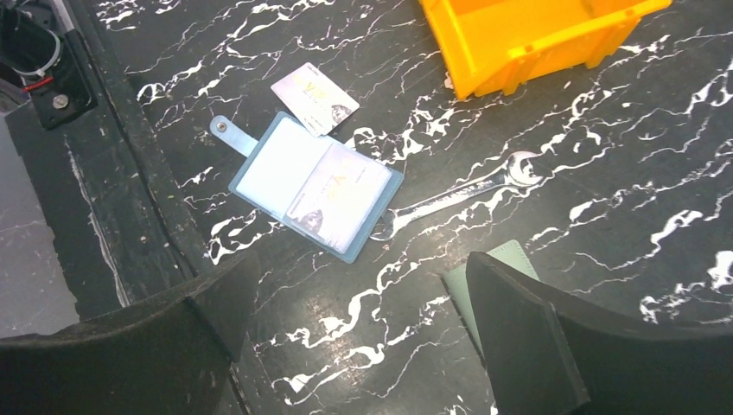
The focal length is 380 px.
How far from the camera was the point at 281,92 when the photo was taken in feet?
1.360

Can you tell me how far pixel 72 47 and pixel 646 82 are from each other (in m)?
0.677

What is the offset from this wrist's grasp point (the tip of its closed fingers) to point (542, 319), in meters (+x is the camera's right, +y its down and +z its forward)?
(0.042, 0.006, -0.064)

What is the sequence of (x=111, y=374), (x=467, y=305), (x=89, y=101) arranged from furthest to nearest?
(x=89, y=101) → (x=467, y=305) → (x=111, y=374)

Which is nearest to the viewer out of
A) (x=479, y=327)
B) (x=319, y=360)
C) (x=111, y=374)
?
(x=111, y=374)

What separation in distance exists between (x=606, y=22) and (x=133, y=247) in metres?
0.508

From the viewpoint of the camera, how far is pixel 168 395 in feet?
0.266

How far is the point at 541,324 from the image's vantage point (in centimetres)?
8.6

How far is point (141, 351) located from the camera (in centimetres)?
7.1

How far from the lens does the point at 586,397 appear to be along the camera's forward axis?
6.9cm

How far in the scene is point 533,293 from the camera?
0.095 meters

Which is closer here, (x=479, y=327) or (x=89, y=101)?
(x=479, y=327)

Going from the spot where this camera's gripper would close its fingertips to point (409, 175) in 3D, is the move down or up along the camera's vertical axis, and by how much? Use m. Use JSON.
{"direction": "up", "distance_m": 0.055}

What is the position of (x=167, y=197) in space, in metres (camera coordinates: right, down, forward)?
(-0.224, -0.015, 0.417)

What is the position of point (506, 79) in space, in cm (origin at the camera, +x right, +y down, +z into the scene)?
(13.3, -12.6, 35.6)

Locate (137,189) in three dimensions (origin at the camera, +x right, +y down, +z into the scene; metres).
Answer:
(-0.262, -0.025, 0.425)

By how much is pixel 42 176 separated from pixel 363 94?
1.286ft

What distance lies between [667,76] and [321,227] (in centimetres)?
38.1

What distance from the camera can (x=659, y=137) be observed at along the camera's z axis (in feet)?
1.190

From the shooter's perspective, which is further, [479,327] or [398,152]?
[398,152]

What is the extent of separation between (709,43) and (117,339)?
536mm

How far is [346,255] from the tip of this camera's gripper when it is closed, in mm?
215

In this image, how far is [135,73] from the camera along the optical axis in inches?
18.04

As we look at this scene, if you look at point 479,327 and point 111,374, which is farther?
point 479,327

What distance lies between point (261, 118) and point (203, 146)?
74 mm

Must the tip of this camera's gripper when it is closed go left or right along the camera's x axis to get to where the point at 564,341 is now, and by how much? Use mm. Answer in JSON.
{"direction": "right", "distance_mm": 43}

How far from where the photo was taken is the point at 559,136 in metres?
0.375
